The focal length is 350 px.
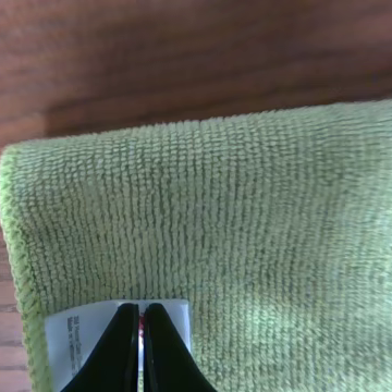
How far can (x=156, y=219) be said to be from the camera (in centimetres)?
9.6

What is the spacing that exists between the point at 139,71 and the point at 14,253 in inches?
2.47

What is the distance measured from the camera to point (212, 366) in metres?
0.110

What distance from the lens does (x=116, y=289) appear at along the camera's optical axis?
0.102 meters

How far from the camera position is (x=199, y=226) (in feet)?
0.322

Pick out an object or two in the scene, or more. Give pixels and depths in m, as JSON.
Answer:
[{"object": "cloth", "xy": [245, 206], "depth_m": 0.098}, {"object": "white tag", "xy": [73, 332], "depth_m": 0.101}]

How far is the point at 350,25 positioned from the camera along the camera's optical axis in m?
0.102

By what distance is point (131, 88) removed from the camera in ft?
0.336

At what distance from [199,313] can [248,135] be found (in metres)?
0.053

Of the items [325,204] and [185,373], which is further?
[325,204]

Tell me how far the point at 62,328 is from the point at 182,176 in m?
0.057

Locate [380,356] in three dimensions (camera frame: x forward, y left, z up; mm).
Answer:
(112, -53, -47)

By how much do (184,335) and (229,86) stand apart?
74 millimetres

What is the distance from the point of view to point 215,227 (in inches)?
3.90

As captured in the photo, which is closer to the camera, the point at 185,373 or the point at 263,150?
the point at 185,373

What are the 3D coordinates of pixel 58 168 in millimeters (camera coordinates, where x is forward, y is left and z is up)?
(87, 35, 7)

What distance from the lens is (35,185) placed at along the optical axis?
86 mm
